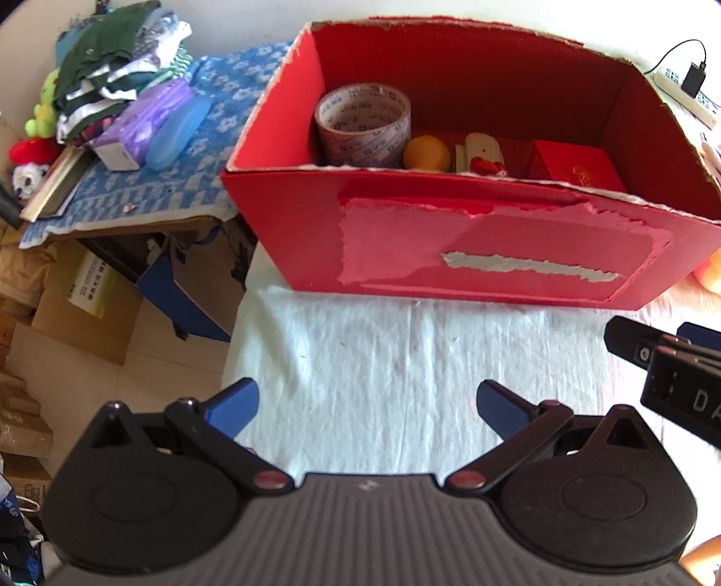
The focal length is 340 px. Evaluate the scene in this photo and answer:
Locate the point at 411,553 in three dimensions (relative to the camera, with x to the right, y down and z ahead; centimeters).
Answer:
(0.7, 4.1, 4.3)

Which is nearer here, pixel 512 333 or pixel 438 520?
pixel 438 520

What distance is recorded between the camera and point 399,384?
8.90 inches

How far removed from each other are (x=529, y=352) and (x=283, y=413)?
185mm

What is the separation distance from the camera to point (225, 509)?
0.05 meters

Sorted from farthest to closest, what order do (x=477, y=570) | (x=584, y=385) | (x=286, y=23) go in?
(x=286, y=23) → (x=584, y=385) → (x=477, y=570)

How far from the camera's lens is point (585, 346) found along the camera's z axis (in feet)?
0.71

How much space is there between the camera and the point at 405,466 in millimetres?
206

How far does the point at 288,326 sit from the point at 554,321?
203 mm

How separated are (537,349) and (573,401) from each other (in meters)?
0.05

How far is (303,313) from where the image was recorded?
247 mm

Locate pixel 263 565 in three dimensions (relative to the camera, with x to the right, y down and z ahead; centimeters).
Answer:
(-1.6, 4.2, 3.9)

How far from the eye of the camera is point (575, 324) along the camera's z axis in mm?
225

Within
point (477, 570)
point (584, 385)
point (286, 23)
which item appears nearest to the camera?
point (477, 570)

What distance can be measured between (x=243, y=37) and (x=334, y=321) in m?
0.59

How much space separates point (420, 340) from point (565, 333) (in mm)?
115

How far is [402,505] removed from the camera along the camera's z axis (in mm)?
54

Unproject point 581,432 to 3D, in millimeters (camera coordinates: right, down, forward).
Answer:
(63, 38, 78)

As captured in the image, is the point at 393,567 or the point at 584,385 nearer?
the point at 393,567

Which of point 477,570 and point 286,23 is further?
point 286,23

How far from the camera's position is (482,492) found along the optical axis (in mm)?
58

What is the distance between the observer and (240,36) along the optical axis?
44.3 centimetres

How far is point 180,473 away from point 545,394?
23.3cm
